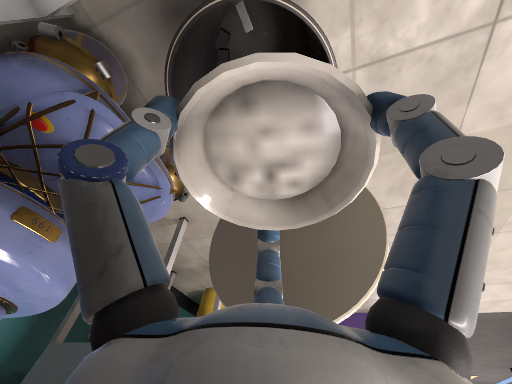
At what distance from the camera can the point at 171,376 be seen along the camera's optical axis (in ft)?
0.089

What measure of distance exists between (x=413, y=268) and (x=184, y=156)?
0.118 m

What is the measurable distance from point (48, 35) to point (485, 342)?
12.520ft

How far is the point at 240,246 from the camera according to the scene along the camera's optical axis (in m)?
0.307

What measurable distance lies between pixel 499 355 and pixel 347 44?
4.059 metres

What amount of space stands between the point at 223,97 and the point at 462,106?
0.821 metres

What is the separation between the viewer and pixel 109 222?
0.055m

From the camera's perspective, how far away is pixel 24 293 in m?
0.296

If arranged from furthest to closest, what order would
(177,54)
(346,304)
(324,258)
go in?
(177,54) > (324,258) > (346,304)

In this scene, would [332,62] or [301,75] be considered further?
[332,62]

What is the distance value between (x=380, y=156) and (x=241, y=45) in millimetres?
580

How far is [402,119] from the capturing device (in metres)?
0.082

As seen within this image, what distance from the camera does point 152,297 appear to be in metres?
0.050

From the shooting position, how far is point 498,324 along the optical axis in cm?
180.1

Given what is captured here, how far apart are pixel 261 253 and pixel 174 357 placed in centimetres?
12.8

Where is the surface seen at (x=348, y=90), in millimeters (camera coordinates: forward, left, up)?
(91, -40, 44)

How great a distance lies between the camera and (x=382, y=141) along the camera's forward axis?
0.704 m

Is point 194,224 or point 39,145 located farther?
point 194,224

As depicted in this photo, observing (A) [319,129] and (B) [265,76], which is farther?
(A) [319,129]

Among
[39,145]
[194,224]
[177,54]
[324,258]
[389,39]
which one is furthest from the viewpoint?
[194,224]

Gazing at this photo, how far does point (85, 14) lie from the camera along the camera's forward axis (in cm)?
52.0

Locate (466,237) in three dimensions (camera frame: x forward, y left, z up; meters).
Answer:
(0.048, -0.048, -0.010)

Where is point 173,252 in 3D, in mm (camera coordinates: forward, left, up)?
(922, 364, -267)
